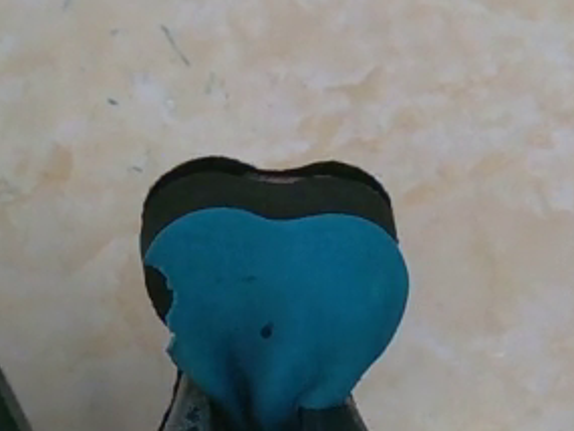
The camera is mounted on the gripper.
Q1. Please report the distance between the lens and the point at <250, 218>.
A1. 124 mm

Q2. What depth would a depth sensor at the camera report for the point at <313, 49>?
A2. 403 mm

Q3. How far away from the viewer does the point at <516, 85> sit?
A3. 395 mm

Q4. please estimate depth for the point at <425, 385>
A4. 355 mm

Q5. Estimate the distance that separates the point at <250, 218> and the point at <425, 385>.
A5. 250 mm

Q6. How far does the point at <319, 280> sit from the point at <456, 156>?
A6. 273 mm

